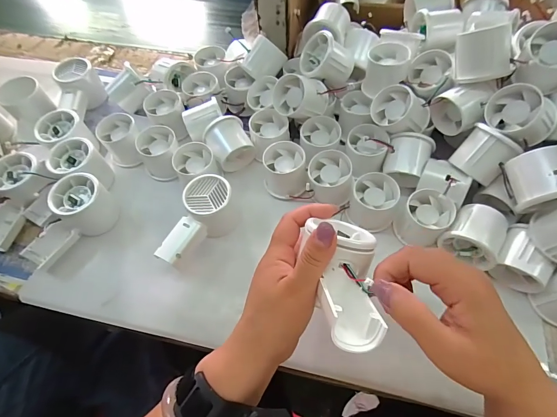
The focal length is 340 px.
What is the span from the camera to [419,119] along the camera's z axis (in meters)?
0.400

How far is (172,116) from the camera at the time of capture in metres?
0.457

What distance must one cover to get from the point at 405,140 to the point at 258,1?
0.265 meters

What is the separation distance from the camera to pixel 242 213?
1.385ft

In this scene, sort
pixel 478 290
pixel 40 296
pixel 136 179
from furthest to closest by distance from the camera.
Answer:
1. pixel 136 179
2. pixel 40 296
3. pixel 478 290

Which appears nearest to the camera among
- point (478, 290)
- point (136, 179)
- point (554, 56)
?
point (478, 290)

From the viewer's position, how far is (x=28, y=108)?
0.486 metres

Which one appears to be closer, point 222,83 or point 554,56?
point 554,56

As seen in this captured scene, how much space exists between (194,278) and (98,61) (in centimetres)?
44.8

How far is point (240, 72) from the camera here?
489 millimetres

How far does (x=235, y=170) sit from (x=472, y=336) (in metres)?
0.333

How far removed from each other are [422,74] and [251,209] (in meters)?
0.273

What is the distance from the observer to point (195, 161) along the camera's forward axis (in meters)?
0.427

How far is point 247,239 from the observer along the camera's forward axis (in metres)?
0.407

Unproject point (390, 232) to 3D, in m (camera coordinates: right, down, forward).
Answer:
(0.134, 0.029, 0.402)

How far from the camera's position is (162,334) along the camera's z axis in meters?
0.353

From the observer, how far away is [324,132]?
0.436m

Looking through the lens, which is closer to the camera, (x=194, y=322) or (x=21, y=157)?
(x=194, y=322)

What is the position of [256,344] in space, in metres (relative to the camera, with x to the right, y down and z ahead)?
(-0.016, 0.097, 0.239)

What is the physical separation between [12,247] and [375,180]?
0.449 meters

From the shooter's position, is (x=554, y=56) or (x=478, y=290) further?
(x=554, y=56)

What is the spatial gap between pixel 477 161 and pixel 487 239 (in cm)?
8.5

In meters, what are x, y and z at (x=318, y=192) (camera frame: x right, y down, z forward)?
(0.049, -0.020, 0.416)
